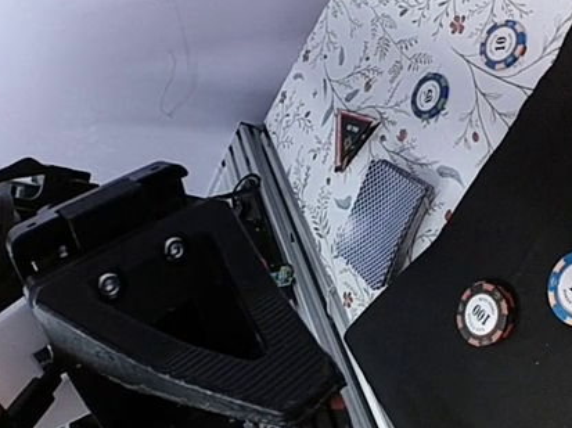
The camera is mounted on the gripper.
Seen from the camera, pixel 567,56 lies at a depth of 24.8cm.
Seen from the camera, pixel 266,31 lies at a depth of 61.8cm.
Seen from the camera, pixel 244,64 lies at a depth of 64.5cm.
